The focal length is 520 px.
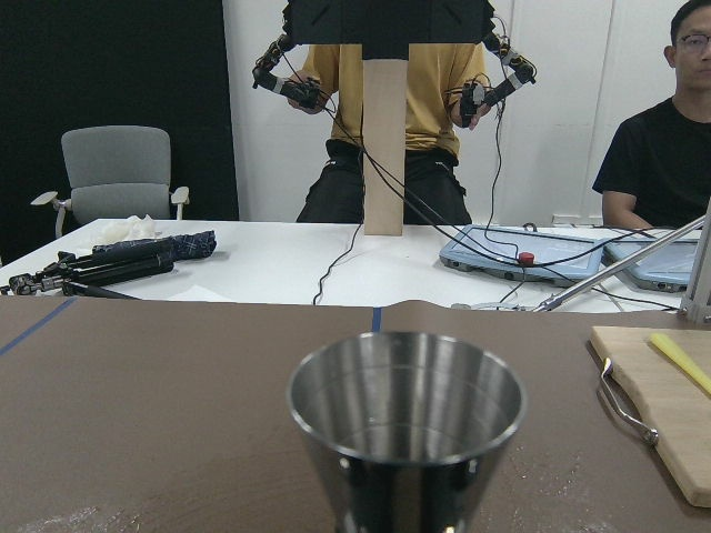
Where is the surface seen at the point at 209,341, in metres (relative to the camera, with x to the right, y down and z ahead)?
(-0.163, 0.080, 0.574)

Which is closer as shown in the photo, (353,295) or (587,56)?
(353,295)

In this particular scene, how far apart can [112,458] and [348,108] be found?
1.351 meters

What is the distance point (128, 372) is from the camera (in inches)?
20.35

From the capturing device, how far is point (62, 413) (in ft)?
1.502

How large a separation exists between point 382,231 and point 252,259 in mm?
322

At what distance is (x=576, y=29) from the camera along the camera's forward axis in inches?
86.89

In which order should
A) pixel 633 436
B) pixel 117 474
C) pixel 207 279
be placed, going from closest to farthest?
pixel 117 474
pixel 633 436
pixel 207 279

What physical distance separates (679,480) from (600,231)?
952 mm

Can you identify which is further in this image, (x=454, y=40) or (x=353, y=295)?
(x=454, y=40)

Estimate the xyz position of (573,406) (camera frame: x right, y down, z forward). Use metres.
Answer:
(0.194, 0.123, 0.461)

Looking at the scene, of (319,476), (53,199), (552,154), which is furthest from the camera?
(552,154)

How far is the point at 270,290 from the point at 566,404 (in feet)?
1.975

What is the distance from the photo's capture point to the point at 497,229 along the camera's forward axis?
1.178 m

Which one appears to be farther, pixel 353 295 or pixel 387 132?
pixel 387 132

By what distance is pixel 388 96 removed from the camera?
1126mm

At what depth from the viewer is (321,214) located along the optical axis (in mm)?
1419

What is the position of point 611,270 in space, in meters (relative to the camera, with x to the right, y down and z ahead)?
(0.456, 0.002, 0.923)

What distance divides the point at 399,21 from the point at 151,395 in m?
0.903

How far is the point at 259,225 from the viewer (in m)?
1.327

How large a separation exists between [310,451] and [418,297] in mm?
686

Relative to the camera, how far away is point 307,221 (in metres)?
1.440

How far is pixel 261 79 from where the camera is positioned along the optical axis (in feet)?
4.177
